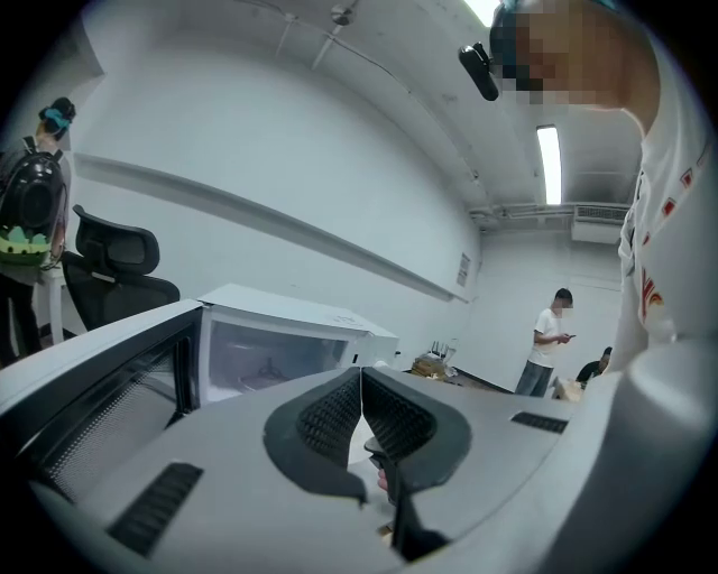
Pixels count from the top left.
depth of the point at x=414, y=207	1.82 meters.
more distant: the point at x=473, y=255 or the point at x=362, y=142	The point at x=473, y=255.
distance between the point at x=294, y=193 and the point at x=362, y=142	0.90 meters.
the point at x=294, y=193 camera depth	1.12 meters.
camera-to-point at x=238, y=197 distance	0.94 meters.
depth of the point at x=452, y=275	2.47 meters.
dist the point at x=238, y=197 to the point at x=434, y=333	2.96 meters.
